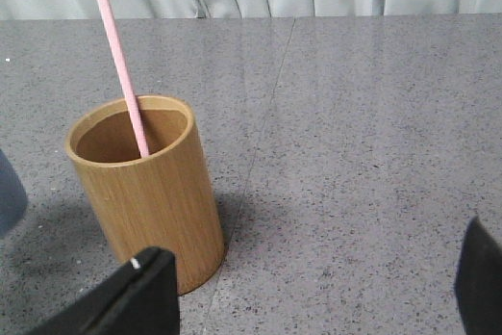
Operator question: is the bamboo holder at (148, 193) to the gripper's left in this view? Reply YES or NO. YES
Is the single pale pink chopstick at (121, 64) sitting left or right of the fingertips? For the single pale pink chopstick at (121, 64), it's left.
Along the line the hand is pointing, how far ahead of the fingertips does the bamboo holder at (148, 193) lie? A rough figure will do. 17 cm from the fingertips.
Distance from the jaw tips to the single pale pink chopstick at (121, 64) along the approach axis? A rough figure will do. Looks like 23 cm.
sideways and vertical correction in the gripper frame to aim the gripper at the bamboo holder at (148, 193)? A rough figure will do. Aligning the claw with the bamboo holder at (148, 193) in the gripper's frame takes 10 cm to the left and 6 cm down.
